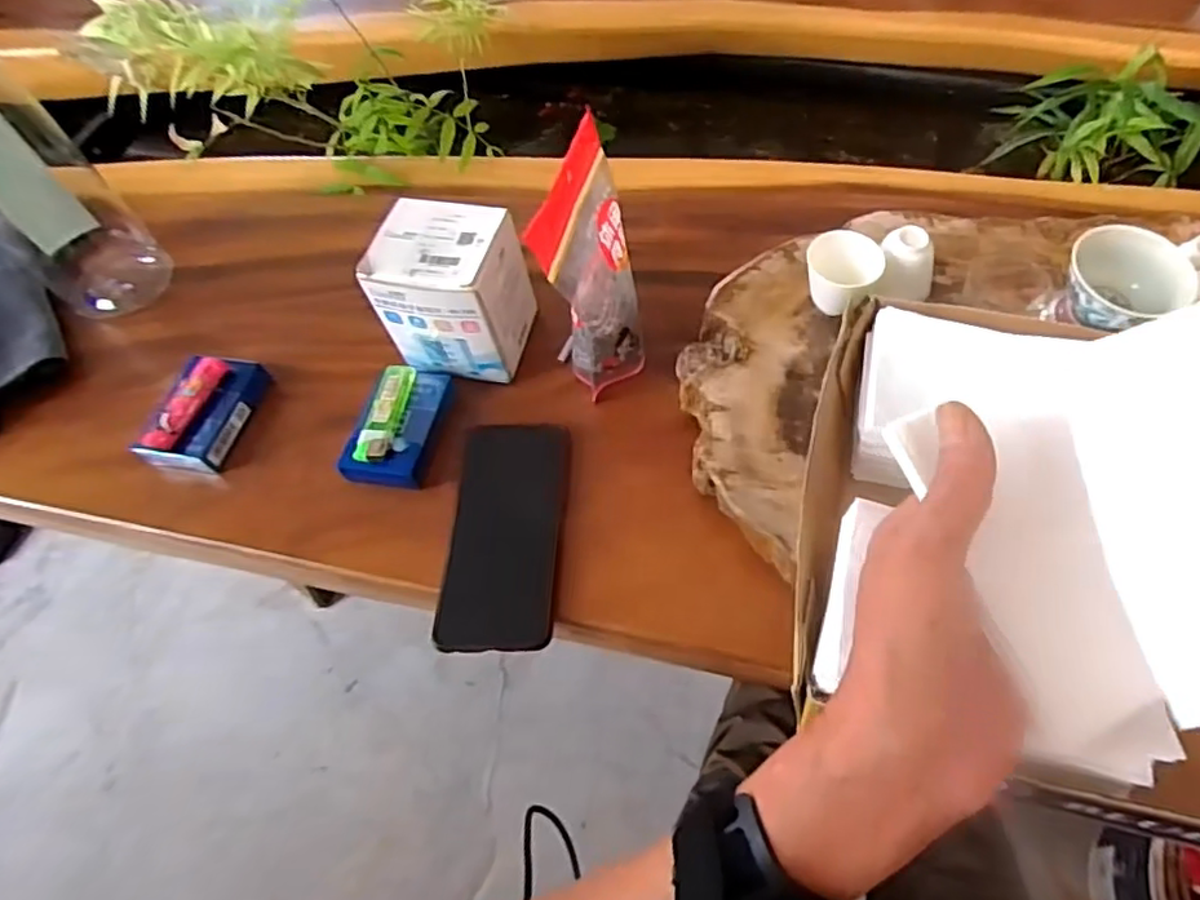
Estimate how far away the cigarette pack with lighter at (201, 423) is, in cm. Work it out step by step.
Edges: (233, 358), (167, 469)
Actual span across the line of sight ≈ 9.8 cm
Apparent span = √((233 − 167)² + (469 − 358)²) = 129 px
Focal length ≈ 730 px
Depth = focal length × actual span / apparent span = 730 × 9.8 / 129 = 55.5 cm
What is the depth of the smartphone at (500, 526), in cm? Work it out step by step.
Edges: (516, 425), (490, 652)
Actual span across the line of sight ≈ 15.7 cm
Apparent span = √((516 − 490)² + (652 − 425)²) = 228 px
Depth = focal length × actual span / apparent span = 730 × 15.7 / 228 = 50.3 cm
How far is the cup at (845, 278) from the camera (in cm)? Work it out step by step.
Edges: (841, 228), (841, 316)
Actual span across the line of sight ≈ 6.5 cm
Apparent span = 316 − 228 = 88 px
Depth = focal length × actual span / apparent span = 730 × 6.5 / 88 = 53.9 cm
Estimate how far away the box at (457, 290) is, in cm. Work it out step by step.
Edges: (448, 201), (448, 374)
Actual span across the line of sight ≈ 13.3 cm
Apparent span = 374 − 201 = 173 px
Depth = focal length × actual span / apparent span = 730 × 13.3 / 173 = 56.1 cm
